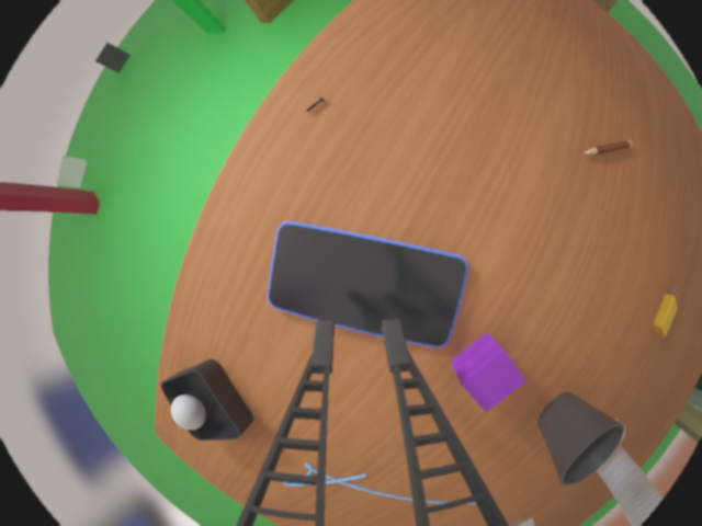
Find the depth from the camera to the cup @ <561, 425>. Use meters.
Its depth is about 0.119 meters.
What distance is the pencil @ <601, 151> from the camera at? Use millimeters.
That's 123 millimeters.
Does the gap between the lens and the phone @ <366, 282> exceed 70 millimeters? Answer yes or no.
yes
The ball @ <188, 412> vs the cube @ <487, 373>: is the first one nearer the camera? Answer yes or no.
no
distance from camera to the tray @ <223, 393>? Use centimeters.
Roughly 19.1 centimeters.
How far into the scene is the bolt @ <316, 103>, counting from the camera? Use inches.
The bolt @ <316, 103> sits about 6.7 inches away.
